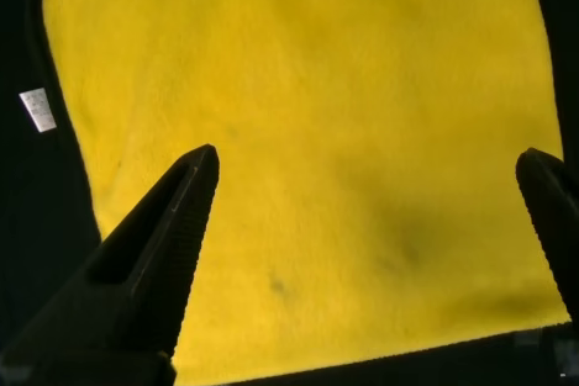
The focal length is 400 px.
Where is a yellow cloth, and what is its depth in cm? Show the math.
Position in the image: (348, 64)
Opposite edges: (90, 179), (552, 103)
Apparent size = sqrt((552 - 90)**2 + (179 - 103)**2) = 468 px
True size ~ 27.9 cm
Depth = focal length * true size / apparent size = 400 * 27.9 / 468 = 23.8 cm
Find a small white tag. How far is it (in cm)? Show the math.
Position in the image: (33, 99)
Opposite edges: (31, 90), (45, 131)
Apparent size = sqrt((45 - 31)**2 + (131 - 90)**2) = 43 px
True size ~ 2.6 cm
Depth = focal length * true size / apparent size = 400 * 2.6 / 43 = 24.2 cm
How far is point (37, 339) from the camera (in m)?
0.06
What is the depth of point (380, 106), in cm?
23.0
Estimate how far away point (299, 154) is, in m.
0.24
